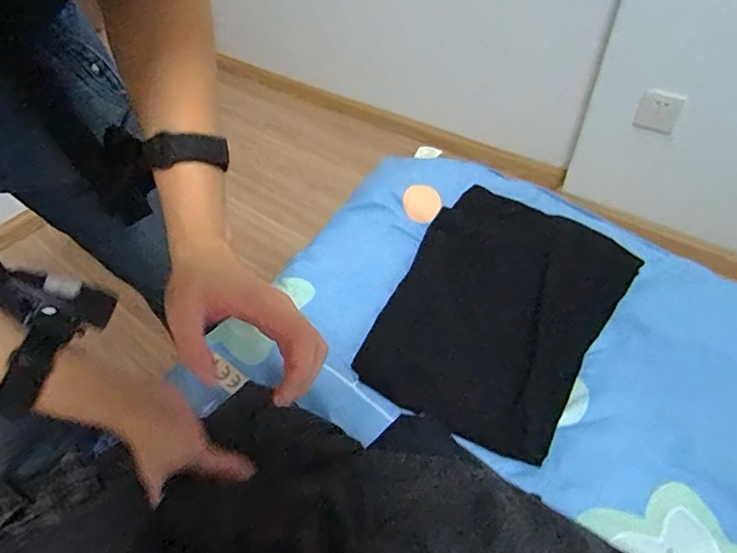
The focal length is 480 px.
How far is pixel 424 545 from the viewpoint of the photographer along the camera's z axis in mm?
446

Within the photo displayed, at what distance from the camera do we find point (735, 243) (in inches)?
48.82

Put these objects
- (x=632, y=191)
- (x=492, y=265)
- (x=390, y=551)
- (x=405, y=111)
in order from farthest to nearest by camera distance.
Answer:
(x=405, y=111)
(x=632, y=191)
(x=492, y=265)
(x=390, y=551)

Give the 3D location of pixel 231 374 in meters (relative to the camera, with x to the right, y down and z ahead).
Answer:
(-0.176, 0.125, 0.611)

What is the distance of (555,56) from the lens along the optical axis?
1264mm

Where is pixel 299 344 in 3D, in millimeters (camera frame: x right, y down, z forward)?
(-47, 46, 324)

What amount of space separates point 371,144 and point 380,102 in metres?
0.145

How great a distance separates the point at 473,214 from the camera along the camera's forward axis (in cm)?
71.1

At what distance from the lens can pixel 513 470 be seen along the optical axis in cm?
54.3

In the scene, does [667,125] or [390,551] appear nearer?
[390,551]

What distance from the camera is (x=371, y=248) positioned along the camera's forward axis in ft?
2.358

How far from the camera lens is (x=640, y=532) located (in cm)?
48.7

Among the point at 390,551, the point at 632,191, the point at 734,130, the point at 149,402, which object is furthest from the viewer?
the point at 632,191

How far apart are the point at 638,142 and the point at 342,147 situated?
91.1 cm

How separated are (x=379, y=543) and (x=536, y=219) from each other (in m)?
0.473

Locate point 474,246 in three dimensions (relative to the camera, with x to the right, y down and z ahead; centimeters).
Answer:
(14.9, -4.2, 69.2)

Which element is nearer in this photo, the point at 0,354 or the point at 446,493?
the point at 0,354

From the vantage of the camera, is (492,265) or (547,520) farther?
(492,265)

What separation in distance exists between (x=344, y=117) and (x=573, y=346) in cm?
142.2

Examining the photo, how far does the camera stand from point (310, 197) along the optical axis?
151.6cm

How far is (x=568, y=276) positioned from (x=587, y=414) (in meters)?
0.179

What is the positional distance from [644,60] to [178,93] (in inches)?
42.29

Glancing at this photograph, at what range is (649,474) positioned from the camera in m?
0.524
